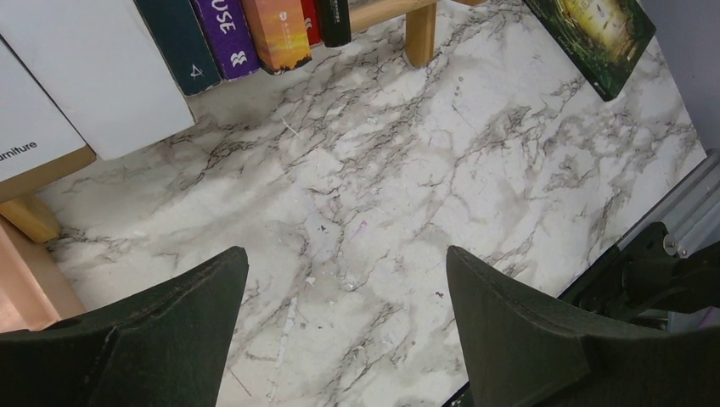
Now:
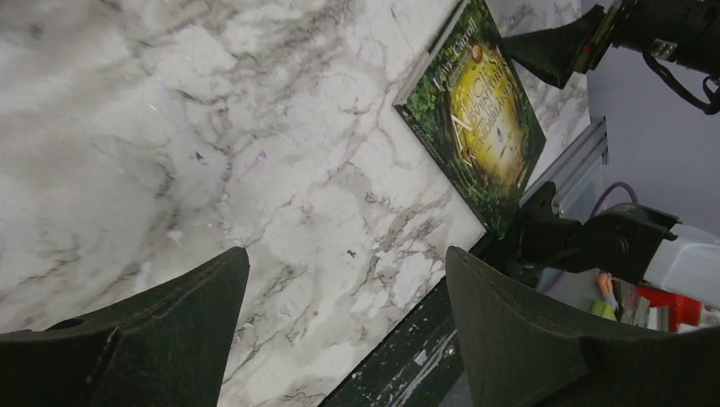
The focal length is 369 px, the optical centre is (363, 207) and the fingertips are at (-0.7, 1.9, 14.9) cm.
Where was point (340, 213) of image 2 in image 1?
[426, 262]
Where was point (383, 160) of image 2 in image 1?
[459, 219]
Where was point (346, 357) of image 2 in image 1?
[444, 384]
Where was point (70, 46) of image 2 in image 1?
[255, 173]
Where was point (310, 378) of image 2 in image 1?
[413, 398]
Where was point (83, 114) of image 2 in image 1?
[261, 209]
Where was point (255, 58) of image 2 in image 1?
[355, 160]
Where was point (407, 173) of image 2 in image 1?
[484, 227]
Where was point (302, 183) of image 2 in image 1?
[394, 241]
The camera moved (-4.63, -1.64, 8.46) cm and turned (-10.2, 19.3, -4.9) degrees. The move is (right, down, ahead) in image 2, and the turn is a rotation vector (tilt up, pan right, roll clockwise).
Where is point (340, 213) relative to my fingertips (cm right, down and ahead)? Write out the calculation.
In image 1: (426, 262)
Lens distortion: small
Without the rotation = (426, 262) rotated by (10.2, -19.3, 4.9) degrees = (298, 195)
Shift in x = 298 − 340 = -42 px
Pixels from centre = 298 − 363 = -65 px
Depth = (focal length × move right − pixels from centre × move ahead) / shift = (369 × (-4.63) − (-65) × 8.46) / (-42) = (-1708.47 − (-549.9)) / (-42) = -1158.57 / (-42) = 27.6 cm
Right of the camera = (x − centre x) × depth / focal length = (340 − 363) × 27.6 / 369 = -1.7 cm
Down from the camera = (y − centre y) × depth / focal length = (213 − 207) × 27.6 / 369 = 0.4 cm
Offset = (right, down, depth) − fingertips = (-1.7, 0.4, 27.6) − (-0.7, 1.9, 14.9) = (-1.0, -1.5, 12.7) cm
Would the fingertips close on that exact spot? no
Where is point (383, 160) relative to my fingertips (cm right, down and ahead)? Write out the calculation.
In image 1: (459, 219)
Lens distortion: small
Without the rotation = (459, 219) rotated by (10.2, -19.3, 4.9) degrees = (334, 156)
Shift in x = 334 − 383 = -49 px
Pixels from centre = 334 − 363 = -29 px
Depth = (focal length × move right − pixels from centre × move ahead) / shift = (369 × (-4.63) − (-29) × 8.46) / (-49) = (-1708.47 − (-245.34)) / (-49) = -1463.13 / (-49) = 29.9 cm
Right of the camera = (x − centre x) × depth / focal length = (383 − 363) × 29.9 / 369 = 1.6 cm
Down from the camera = (y − centre y) × depth / focal length = (160 − 207) × 29.9 / 369 = -3.8 cm
Offset = (right, down, depth) − fingertips = (1.6, -3.8, 29.9) − (-0.7, 1.9, 14.9) = (2.3, -5.7, 15.0) cm
Would the fingertips close on that exact spot? no
